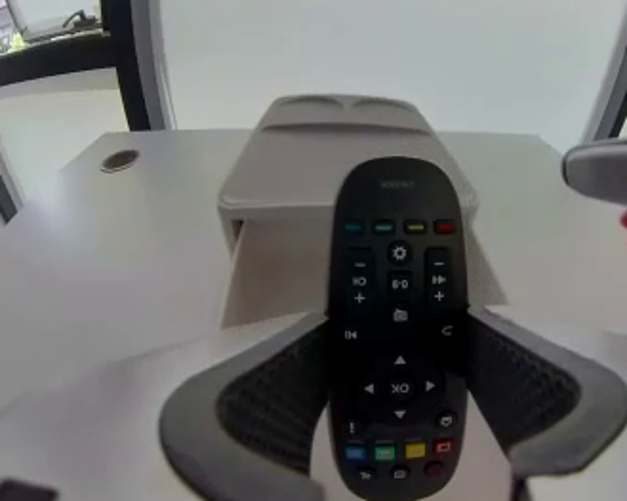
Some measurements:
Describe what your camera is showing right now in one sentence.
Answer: My two gripper fingers are holding a black remote control with colored buttons in front of a pale, open-fronted container on a white table.
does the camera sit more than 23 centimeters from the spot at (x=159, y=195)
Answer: Yes.
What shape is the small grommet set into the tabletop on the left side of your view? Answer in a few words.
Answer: Round, seen as an oval
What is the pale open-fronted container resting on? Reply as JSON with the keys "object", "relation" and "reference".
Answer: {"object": "pale open-fronted container", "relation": "on", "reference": "white table"}
